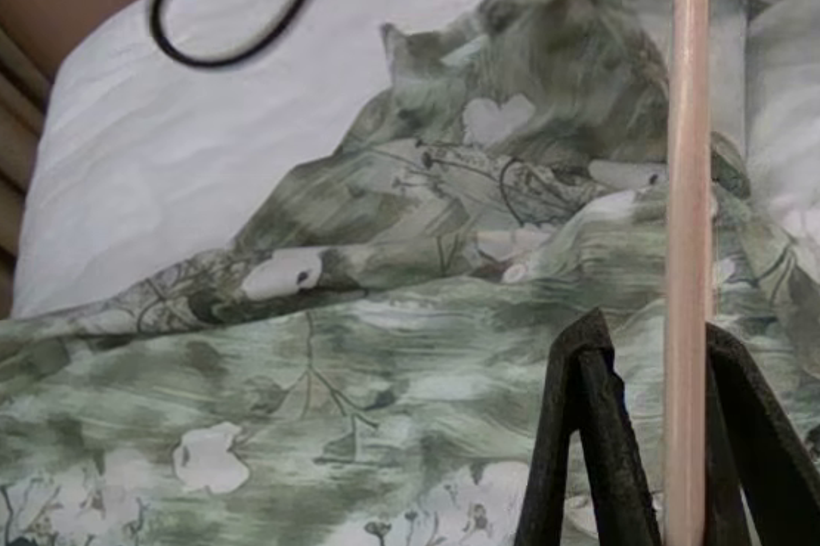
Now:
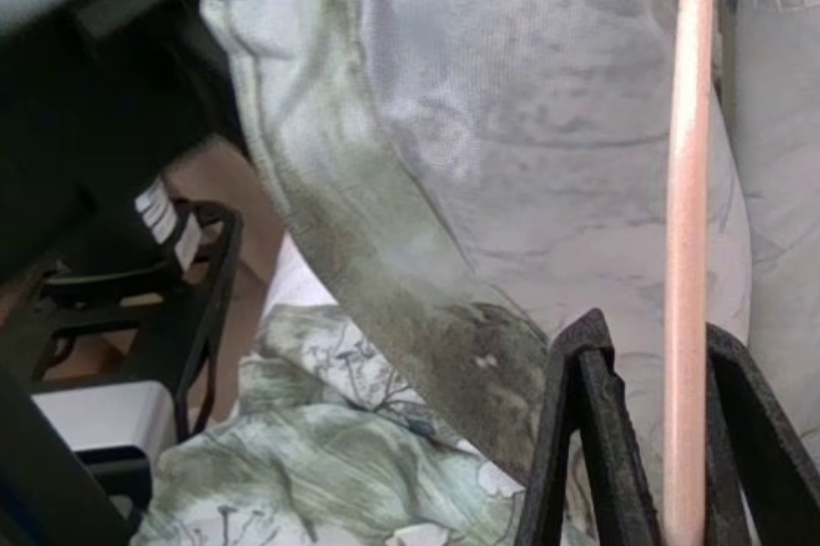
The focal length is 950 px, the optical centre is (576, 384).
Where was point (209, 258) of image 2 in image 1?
out of view
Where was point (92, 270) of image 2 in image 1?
out of view
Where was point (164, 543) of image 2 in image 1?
out of view
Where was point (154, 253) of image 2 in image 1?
out of view
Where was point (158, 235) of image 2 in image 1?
out of view
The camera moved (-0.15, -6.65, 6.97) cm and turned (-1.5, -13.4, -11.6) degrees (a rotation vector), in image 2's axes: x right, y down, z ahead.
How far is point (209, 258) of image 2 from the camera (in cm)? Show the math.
Same point in image 1: out of view, so can't triangulate
Depth by eye ≈ 69.6 cm
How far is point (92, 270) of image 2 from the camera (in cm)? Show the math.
Same point in image 1: out of view, so can't triangulate
Depth by eye ≈ 66.1 cm
